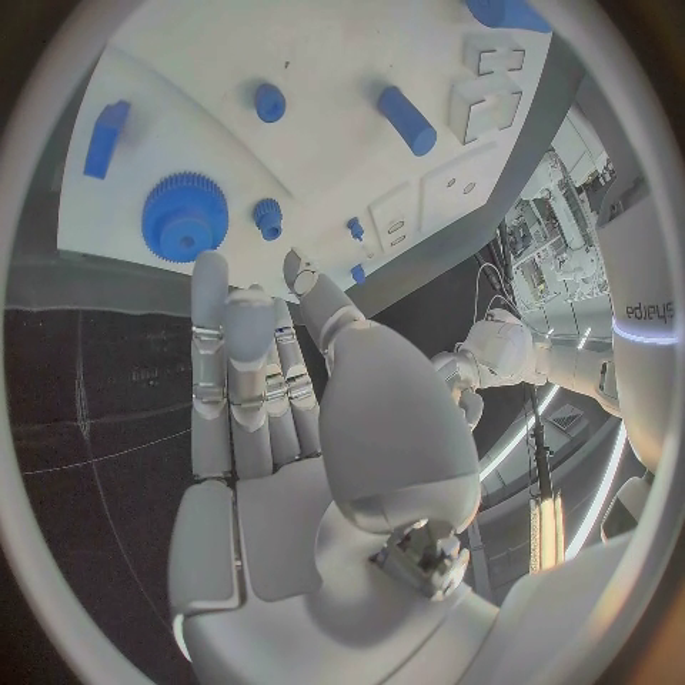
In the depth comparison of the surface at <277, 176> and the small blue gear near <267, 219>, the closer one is the surface at <277, 176>.
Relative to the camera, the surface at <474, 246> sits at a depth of 493 millimetres.
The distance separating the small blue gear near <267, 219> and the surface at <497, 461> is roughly 2717 millimetres.
